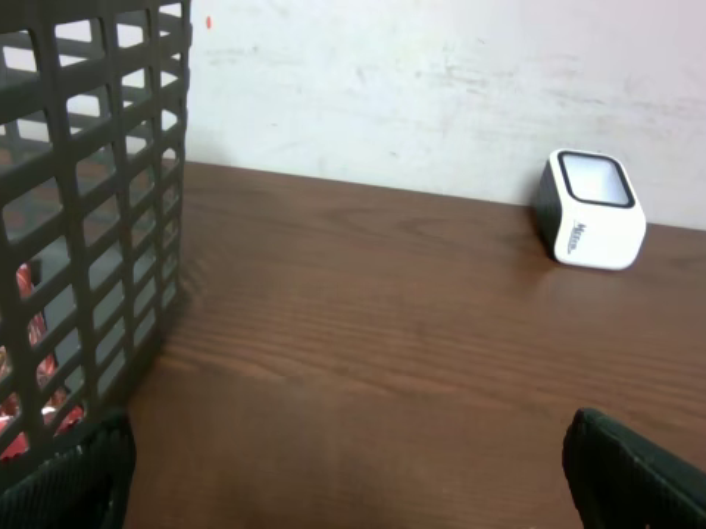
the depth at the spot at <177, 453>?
~10.8 inches
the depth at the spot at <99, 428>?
~3.3 inches
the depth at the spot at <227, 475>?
~10.4 inches
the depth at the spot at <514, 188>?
~23.9 inches
